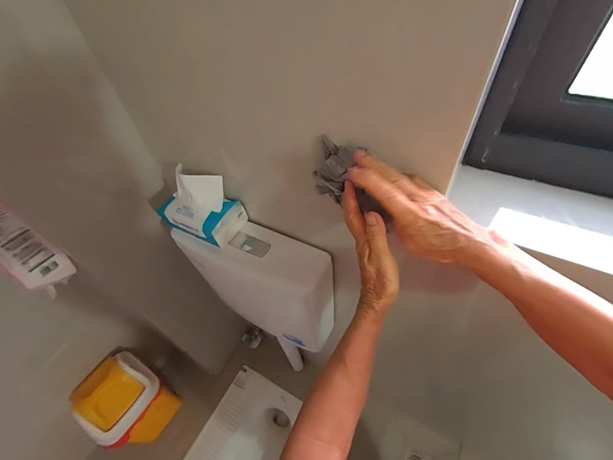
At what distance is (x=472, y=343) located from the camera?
1146mm

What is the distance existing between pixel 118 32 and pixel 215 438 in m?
1.260

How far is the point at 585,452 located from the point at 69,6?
1664mm

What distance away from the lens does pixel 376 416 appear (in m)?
1.123

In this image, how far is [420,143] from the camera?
2.063ft

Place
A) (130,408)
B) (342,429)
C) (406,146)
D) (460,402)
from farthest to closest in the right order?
1. (460,402)
2. (130,408)
3. (406,146)
4. (342,429)

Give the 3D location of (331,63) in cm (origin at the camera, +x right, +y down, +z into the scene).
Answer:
(5.2, -34.6, 62.0)

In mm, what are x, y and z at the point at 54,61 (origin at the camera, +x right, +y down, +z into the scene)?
(-403, -270, 478)

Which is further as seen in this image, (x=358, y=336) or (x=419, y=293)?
(x=419, y=293)

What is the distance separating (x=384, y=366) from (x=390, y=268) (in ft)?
3.312

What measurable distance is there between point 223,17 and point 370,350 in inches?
25.15

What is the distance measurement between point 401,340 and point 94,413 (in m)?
1.078

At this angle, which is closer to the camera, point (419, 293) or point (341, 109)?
point (341, 109)

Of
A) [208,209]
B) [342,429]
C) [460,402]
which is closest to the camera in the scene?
[342,429]

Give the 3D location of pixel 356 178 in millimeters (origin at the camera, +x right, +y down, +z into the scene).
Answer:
(50, -52, 305)

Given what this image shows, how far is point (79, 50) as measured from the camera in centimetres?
49.4

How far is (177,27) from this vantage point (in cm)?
56.4

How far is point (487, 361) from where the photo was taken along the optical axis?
111.4cm

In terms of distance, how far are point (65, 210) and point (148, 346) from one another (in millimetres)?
745

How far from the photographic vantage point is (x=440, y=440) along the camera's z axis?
1063 millimetres

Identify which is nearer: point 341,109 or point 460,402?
point 341,109

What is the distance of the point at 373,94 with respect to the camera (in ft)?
2.049

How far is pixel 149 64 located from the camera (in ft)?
1.873
